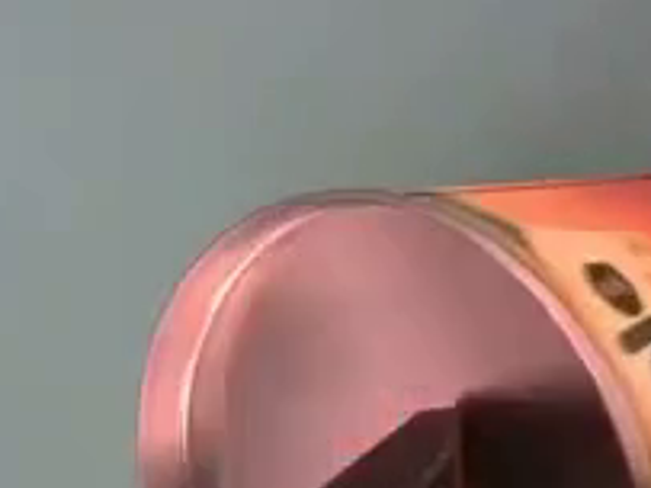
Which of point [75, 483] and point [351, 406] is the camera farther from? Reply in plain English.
I think point [75, 483].
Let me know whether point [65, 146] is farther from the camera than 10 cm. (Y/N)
Y
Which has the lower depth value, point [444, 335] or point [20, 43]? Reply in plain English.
Looks like point [444, 335].
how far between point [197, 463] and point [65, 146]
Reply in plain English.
Close to 13.1 cm.
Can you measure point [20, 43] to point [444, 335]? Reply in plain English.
Around 15.9 cm, point to point.
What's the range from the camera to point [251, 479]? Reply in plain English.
Its depth is about 12.6 cm.
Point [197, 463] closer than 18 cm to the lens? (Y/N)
Y
